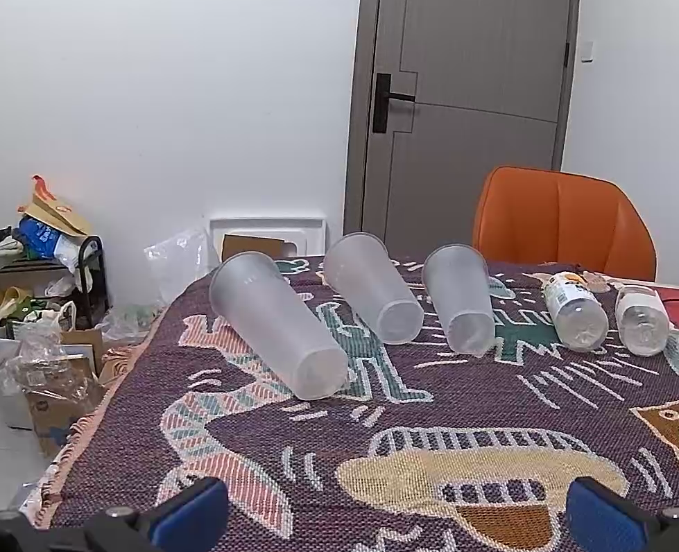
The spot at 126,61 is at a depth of 1.723 m.
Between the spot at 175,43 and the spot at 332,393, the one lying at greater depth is the spot at 175,43.
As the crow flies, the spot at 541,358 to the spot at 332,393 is 0.233 m.
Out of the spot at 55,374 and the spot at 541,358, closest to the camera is the spot at 541,358.
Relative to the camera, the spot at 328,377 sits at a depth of 0.422 m.
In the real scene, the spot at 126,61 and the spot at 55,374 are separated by 1.184 m, point to point.
